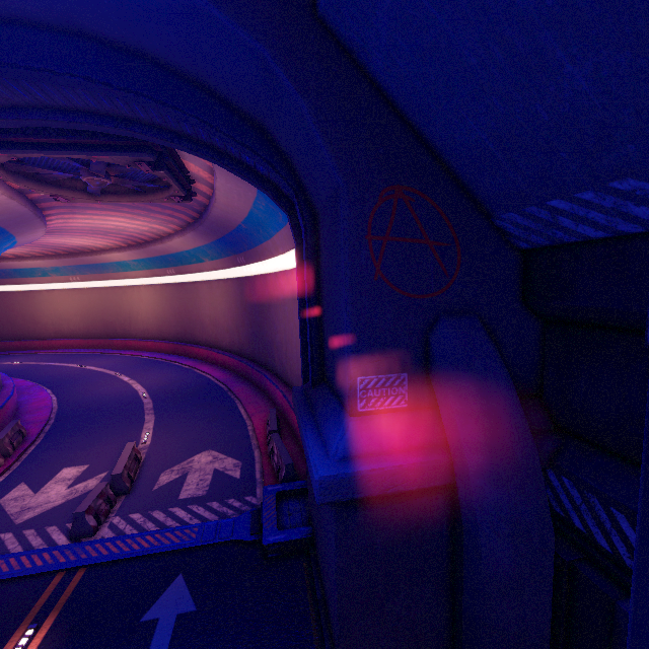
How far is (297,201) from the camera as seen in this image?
745 centimetres

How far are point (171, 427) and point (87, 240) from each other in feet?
80.8

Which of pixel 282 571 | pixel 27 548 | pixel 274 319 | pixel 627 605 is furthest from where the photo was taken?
pixel 274 319

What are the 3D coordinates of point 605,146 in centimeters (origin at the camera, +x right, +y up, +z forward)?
(292, 185, 337)

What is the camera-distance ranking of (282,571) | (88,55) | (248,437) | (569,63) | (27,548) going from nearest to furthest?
(569,63) < (88,55) < (282,571) < (27,548) < (248,437)

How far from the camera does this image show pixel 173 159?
12.0 meters

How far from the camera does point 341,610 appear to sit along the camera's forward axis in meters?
5.43

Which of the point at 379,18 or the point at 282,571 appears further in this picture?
the point at 282,571

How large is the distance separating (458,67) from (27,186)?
14.9 m

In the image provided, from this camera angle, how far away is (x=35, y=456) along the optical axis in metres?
14.2

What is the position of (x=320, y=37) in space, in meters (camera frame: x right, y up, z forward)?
(-0.05, 4.22, 4.77)

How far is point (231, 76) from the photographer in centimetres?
582

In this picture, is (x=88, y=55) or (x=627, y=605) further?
(x=88, y=55)

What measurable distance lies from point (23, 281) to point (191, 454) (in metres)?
43.3

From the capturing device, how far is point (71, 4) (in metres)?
5.62

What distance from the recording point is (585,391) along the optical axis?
5.21 metres

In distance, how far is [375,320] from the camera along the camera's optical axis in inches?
213

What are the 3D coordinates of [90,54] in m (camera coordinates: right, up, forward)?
(-4.63, 5.35, 6.42)

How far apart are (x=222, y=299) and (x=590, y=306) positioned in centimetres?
2669

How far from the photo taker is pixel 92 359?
1371 inches

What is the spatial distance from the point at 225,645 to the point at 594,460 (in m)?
7.53

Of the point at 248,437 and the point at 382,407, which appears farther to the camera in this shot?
the point at 248,437

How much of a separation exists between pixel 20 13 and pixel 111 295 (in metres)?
39.3
